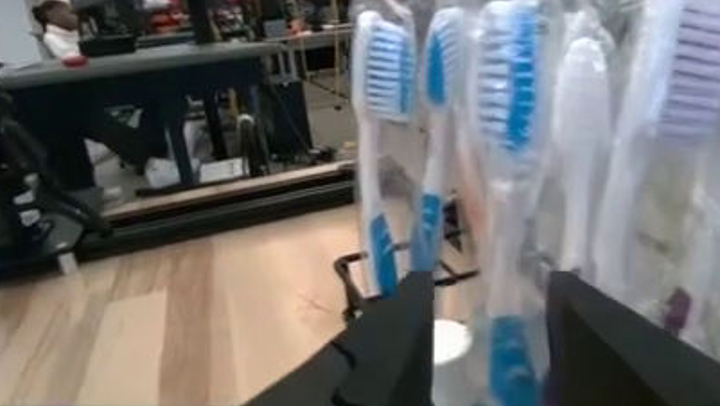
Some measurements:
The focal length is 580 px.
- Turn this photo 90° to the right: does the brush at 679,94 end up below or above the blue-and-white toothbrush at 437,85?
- below
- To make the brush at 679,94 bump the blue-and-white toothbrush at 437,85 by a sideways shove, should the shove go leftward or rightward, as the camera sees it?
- leftward
